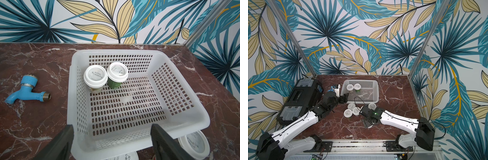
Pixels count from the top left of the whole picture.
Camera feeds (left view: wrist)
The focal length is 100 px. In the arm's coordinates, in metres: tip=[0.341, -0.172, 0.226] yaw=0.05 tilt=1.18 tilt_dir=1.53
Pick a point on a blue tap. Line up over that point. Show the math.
Blue tap: pixel (26, 91)
Spot straight below the gripper: (96, 145)
Offset right in the image ≈ -0.209 m
Offset up in the image ≈ 0.121 m
Image right, in the arm's axes = (cos(yaw), sin(yaw)) = (cos(0.05), sin(0.05)) = (0.999, 0.050)
Image up, in the arm's axes = (-sin(yaw), cos(yaw)) = (-0.050, 0.999)
Move = offset right × image right + offset up × image up = -0.209 × (0.999, 0.050) + 0.121 × (-0.050, 0.999) = (-0.215, 0.110) m
New position = tip + move = (0.341, -0.172) + (-0.215, 0.110) = (0.126, -0.062) m
Length of the move = √((-0.215)² + 0.110²) = 0.242 m
Lined up before the move (within 0.02 m)? 0.242 ≥ 0.02, so no
